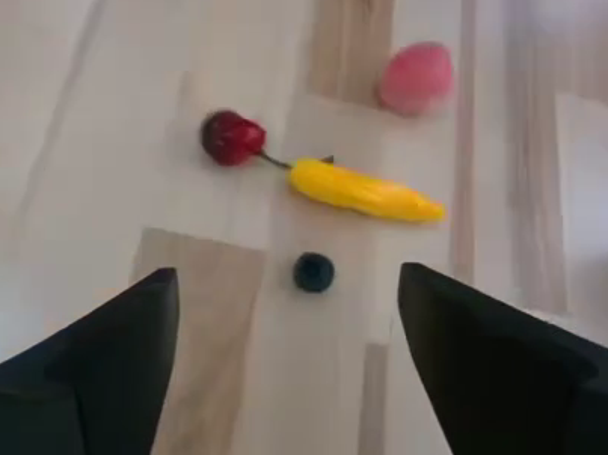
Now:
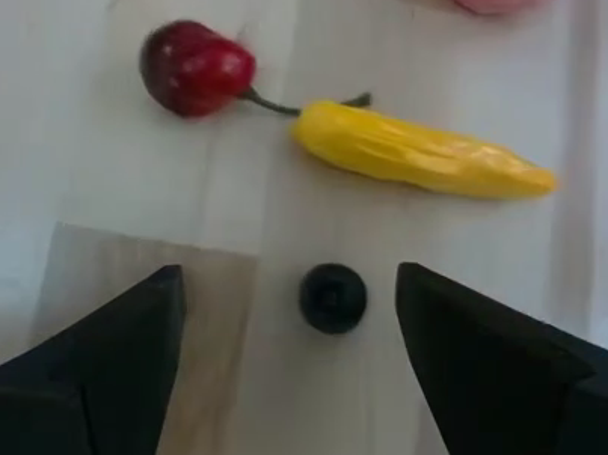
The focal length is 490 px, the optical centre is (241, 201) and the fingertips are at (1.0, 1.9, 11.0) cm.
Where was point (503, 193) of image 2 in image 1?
[413, 217]
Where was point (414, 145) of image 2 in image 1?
[358, 185]
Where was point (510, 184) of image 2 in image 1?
[417, 212]
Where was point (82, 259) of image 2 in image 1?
[159, 249]
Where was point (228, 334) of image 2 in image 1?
[247, 294]
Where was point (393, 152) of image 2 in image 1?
[347, 192]
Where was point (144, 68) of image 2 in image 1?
[201, 136]
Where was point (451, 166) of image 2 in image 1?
[380, 198]
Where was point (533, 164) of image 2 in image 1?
[430, 201]
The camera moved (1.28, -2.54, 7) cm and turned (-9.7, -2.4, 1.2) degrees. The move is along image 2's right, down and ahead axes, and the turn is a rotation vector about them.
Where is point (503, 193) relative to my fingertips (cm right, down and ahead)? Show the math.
Match in image 1: (413, 217)
Lens distortion: small
Without the rotation = (413, 217) rotated by (9.7, 2.4, -1.2) degrees = (438, 129)
Shift in x = 438 - 503 = -65 px
Pixels from centre = 438 - 241 = 197 px
Depth = (focal length * move right - pixels from centre * move ahead) / shift = (490 * 1.28 - 197 * 7) / (-65) = (627.2 - 1379) / (-65) = -751.8 / (-65) = 11.6 cm
Right of the camera = (x - centre x) * depth / focal length = (503 - 241) * 11.6 / 490 = 6.2 cm
Down from the camera = (y - centre y) * depth / focal length = (193 - 201) * 11.6 / 490 = -0.2 cm
From the fingertips = (right, down, depth) - fingertips = (6.2, -0.2, 11.6) - (1.0, 1.9, 11.0) = (5.2, -2.1, 0.6) cm
Between the fingers? no
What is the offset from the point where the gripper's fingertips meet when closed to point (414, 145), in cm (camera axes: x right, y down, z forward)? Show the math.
Match in image 1: (358, 185)
Lens distortion: small
Without the rotation = (358, 185) rotated by (9.7, 2.4, -1.2) degrees = (381, 97)
Shift in y = 97 - 145 = -48 px
Pixels from centre = 97 - 201 = -104 px
Depth = (focal length * move down - pixels from centre * move ahead) / shift = (490 * (-2.54) - (-104) * 7) / (-48) = (-1244.6 - (-728)) / (-48) = -516.6 / (-48) = 10.8 cm
Right of the camera = (x - centre x) * depth / focal length = (414 - 241) * 10.8 / 490 = 3.8 cm
Down from the camera = (y - centre y) * depth / focal length = (145 - 201) * 10.8 / 490 = -1.2 cm
From the fingertips = (right, down, depth) - fingertips = (3.8, -1.2, 10.8) - (1.0, 1.9, 11.0) = (2.8, -3.1, -0.2) cm
Between the fingers? no
